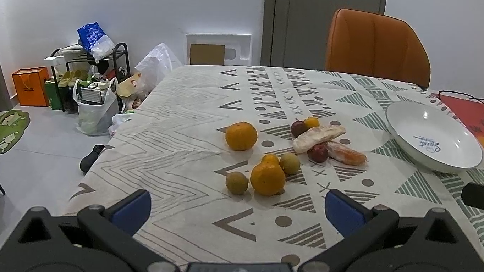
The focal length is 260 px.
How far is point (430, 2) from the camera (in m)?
1.086
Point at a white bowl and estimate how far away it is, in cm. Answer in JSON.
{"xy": [428, 134], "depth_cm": 42.1}
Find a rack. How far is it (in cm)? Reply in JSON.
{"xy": [120, 51], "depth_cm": 181.2}
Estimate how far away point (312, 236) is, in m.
0.254
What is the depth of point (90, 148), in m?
1.539
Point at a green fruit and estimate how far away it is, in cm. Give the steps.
Location: (236, 182)
Edges: (225, 183), (248, 183)
Span in pixels = 248 − 225 = 23 px
Real span ≈ 2.6 cm
Depth = focal length × real span / span in pixels = 260 × 2.6 / 23 = 29.4 cm
